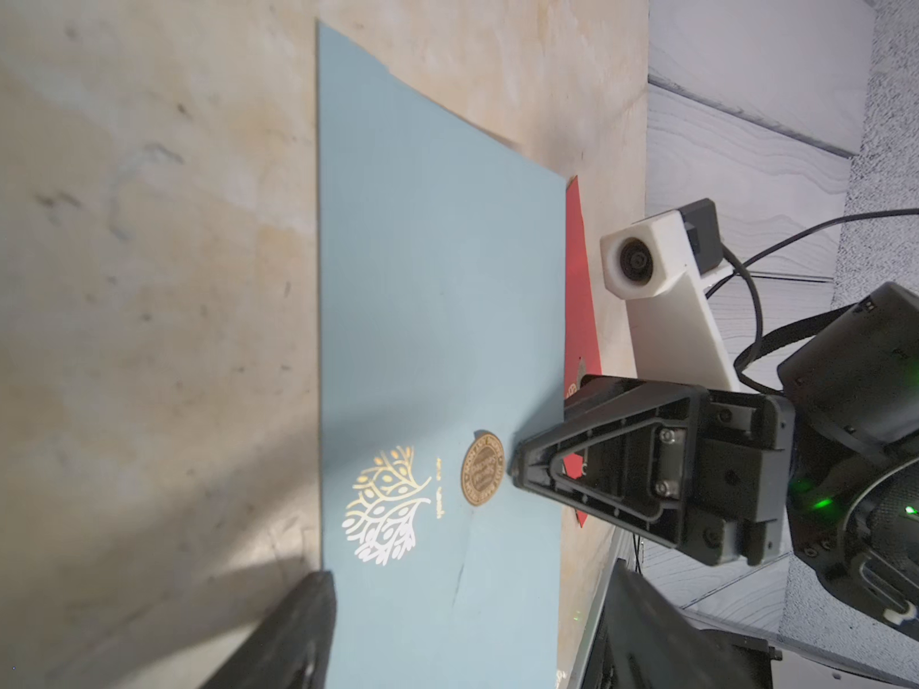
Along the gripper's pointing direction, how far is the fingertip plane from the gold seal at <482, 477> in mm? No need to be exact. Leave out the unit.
43
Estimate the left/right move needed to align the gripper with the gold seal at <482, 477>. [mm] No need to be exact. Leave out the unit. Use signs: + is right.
+7
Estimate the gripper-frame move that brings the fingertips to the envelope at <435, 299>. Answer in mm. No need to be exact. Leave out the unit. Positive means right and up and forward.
[-8, +52, +50]
